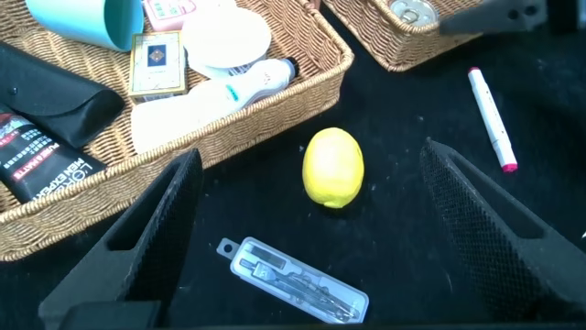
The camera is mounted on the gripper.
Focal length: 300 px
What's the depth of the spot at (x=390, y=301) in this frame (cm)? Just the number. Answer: 27.3
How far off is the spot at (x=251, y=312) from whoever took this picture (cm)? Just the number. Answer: 26.2
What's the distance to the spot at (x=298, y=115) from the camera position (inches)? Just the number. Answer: 13.4
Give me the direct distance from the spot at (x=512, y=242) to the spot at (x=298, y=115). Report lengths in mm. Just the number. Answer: 278
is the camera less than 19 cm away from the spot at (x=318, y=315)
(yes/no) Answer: no
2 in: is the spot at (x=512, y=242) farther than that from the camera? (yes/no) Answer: yes
